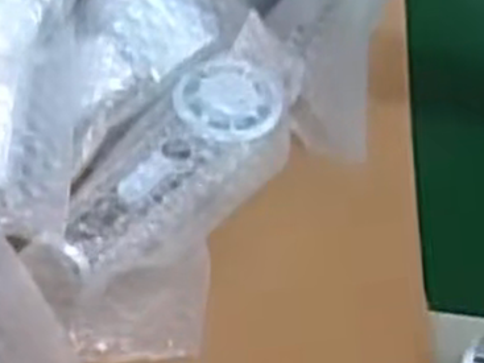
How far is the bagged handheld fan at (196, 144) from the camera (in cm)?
54.8
